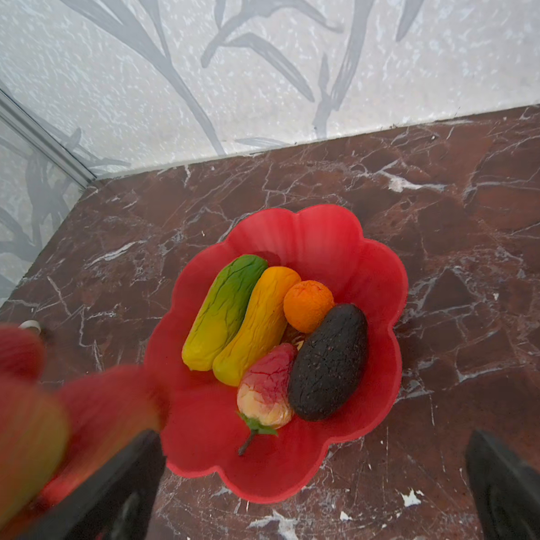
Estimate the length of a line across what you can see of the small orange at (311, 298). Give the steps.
Actual span ≈ 4.6 cm
Edge pixels: (290, 324), (323, 284)
Span in pixels = √((323 − 290)² + (324 − 284)²) = 52 px
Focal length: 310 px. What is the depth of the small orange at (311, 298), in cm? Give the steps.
Distance = focal length × actual span / span in pixels = 310 × 4.6 / 52 = 27.4 cm
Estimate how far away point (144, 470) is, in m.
0.084
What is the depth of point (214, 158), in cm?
59.3
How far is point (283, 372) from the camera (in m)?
0.256
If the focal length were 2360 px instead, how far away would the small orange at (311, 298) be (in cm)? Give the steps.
Distance = focal length × actual span / span in pixels = 2360 × 4.6 / 52 = 208.8 cm
